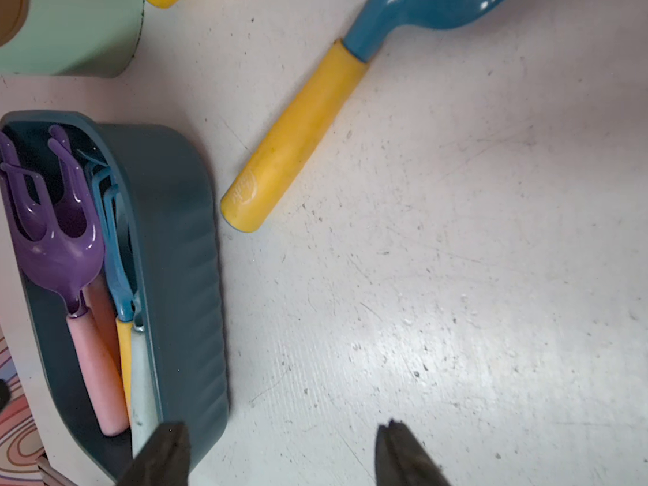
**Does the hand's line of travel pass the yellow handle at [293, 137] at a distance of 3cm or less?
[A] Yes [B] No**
[B]

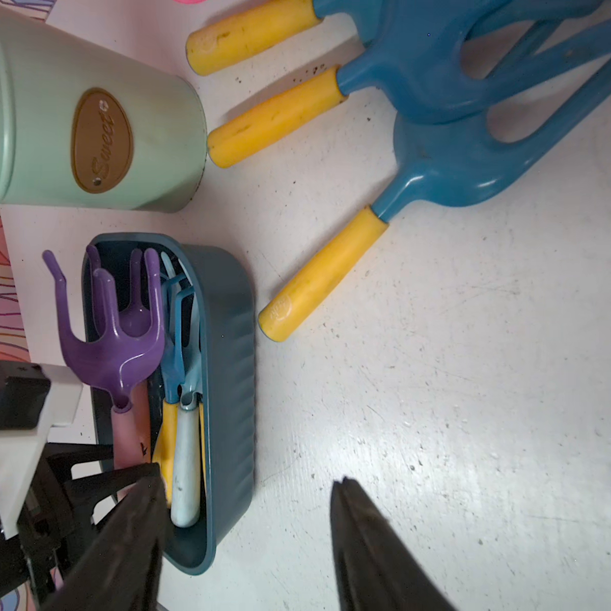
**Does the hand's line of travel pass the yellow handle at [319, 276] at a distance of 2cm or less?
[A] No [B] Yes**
[A]

